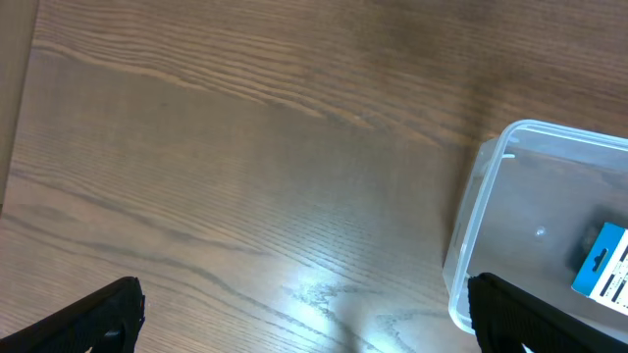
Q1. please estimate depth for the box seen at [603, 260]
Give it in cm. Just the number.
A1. 30

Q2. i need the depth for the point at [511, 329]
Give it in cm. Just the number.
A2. 8

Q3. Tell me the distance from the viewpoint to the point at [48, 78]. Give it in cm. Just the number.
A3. 46

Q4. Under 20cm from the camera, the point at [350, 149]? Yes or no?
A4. No

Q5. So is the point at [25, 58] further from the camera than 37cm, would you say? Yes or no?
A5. Yes

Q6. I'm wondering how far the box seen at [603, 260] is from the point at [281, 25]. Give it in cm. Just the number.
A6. 42

